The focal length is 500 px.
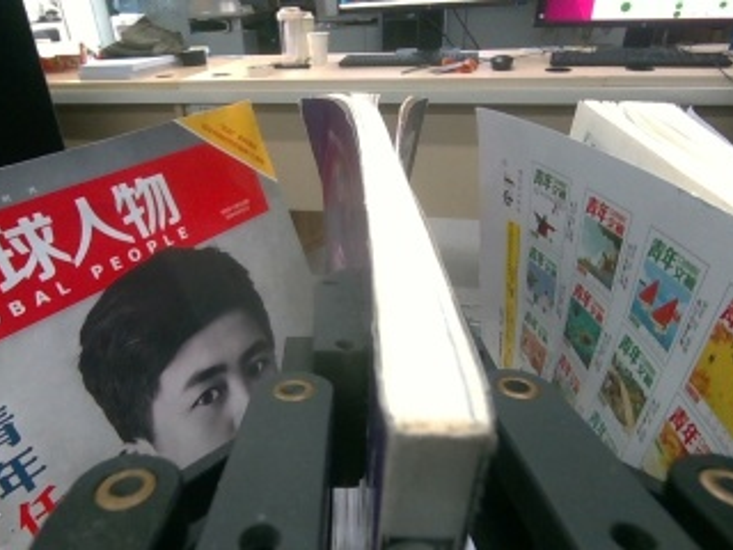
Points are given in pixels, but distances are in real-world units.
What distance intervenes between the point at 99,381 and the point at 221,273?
83 millimetres

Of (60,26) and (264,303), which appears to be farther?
(60,26)

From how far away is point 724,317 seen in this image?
129 mm

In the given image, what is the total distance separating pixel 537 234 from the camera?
222mm

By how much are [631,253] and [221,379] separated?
201mm

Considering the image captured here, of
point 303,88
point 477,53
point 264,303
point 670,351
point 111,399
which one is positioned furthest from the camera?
point 477,53

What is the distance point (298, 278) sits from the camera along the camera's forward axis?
1.030ft

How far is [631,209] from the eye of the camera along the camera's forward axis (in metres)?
0.163

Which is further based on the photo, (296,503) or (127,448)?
(127,448)

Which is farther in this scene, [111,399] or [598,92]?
[598,92]

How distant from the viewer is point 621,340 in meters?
0.175

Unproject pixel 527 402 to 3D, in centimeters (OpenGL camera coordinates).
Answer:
(2.2, -1.8, -7.1)

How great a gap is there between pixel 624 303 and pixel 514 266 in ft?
0.254

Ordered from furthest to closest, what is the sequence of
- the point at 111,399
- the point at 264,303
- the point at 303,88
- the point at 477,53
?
the point at 477,53, the point at 303,88, the point at 264,303, the point at 111,399

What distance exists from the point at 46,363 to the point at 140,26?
193.8 cm

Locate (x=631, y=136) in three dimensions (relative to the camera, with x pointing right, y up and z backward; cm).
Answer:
(9.6, 5.1, -18.8)

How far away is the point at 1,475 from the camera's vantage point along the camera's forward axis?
0.187 metres

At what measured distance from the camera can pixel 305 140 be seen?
1.491 m

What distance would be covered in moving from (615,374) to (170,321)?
7.80 inches

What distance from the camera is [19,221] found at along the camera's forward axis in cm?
20.1

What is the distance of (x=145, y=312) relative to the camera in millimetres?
237

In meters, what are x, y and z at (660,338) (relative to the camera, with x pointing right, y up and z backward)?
(0.087, -0.019, -0.154)

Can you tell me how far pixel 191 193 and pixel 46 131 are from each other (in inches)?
48.18
